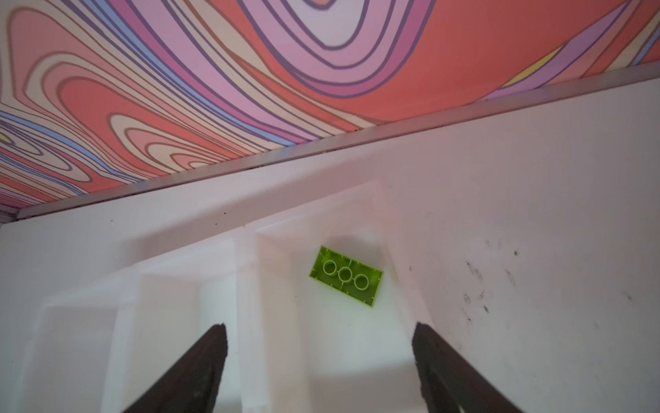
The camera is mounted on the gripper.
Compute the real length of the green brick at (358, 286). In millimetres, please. 62
